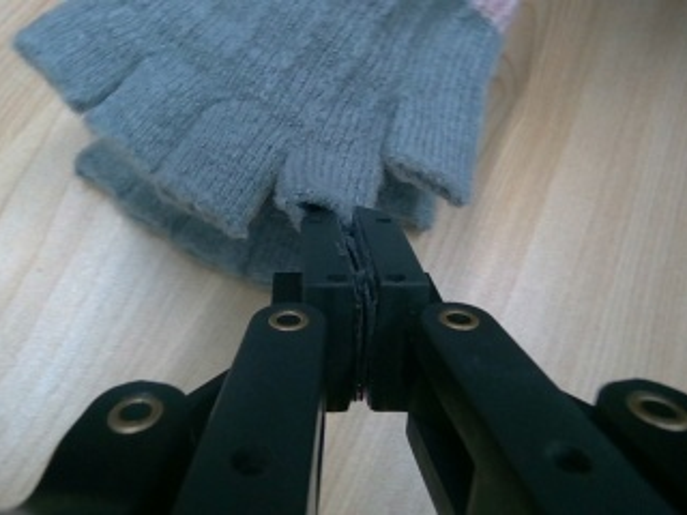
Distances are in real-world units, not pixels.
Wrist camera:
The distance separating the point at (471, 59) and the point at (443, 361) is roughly 10.4 cm.
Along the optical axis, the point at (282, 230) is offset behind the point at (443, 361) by 7.5 cm.
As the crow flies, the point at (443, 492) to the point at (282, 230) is 9.0 cm.
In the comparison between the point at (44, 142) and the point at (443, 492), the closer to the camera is the point at (443, 492).
